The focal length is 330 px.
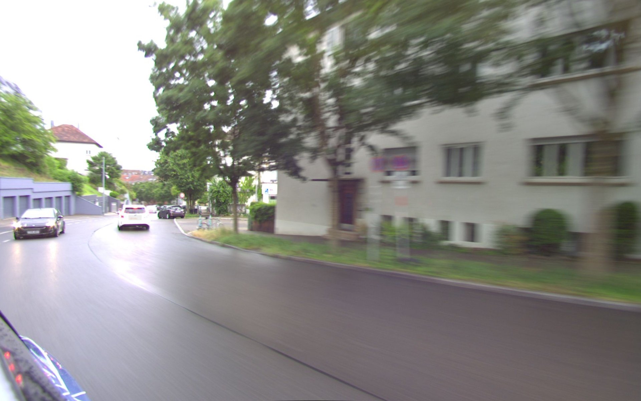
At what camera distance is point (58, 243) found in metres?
14.1

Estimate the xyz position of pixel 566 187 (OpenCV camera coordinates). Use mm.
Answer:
(7280, -344, 9657)

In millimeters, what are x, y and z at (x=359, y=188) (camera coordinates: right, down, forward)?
(1951, -456, 14829)

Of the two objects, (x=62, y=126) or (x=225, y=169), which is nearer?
(x=225, y=169)

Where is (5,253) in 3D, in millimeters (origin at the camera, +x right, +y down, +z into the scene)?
(-10394, 1766, 11181)

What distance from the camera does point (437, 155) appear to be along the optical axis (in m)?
12.3

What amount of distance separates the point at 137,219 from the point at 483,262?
1914 centimetres

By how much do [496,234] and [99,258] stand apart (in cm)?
1225

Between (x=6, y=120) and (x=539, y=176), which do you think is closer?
(x=539, y=176)

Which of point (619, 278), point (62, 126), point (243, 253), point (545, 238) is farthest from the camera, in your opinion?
point (62, 126)

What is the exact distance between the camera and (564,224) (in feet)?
29.2

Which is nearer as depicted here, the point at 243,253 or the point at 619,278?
the point at 619,278

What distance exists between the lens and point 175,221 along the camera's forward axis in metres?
32.7

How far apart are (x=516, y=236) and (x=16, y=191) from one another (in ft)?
140

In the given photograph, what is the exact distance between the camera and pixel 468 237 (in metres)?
11.7

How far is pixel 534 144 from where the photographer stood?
1050cm

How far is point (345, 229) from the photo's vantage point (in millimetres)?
15734

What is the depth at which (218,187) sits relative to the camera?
38.4 meters

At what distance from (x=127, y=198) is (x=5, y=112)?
1477 inches

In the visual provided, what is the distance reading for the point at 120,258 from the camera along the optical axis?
982 cm

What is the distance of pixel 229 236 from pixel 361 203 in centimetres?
622

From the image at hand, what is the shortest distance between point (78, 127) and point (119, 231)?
67901mm

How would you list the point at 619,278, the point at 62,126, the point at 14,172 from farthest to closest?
the point at 62,126 > the point at 14,172 > the point at 619,278
